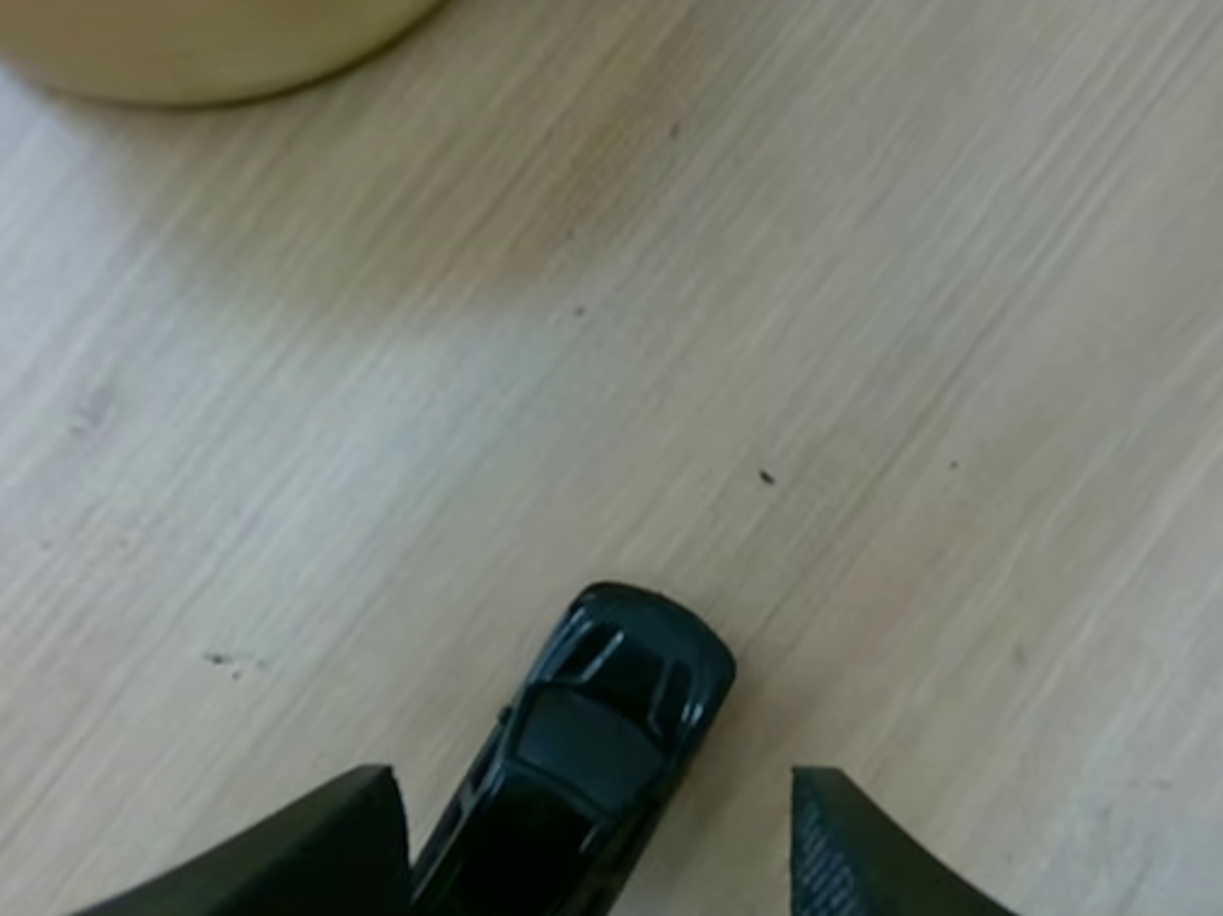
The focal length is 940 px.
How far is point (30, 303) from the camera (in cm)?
16.2
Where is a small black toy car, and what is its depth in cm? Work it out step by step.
Pixel: (530, 856)
Edges: (472, 768), (636, 861)
Apparent size = √((636 - 472)² + (861 - 768)²) = 189 px
True size ≈ 2.7 cm
Depth = focal length · true size / apparent size = 940 · 2.7 / 189 = 13.4 cm
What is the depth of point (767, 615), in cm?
14.9
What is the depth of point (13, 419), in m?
0.160
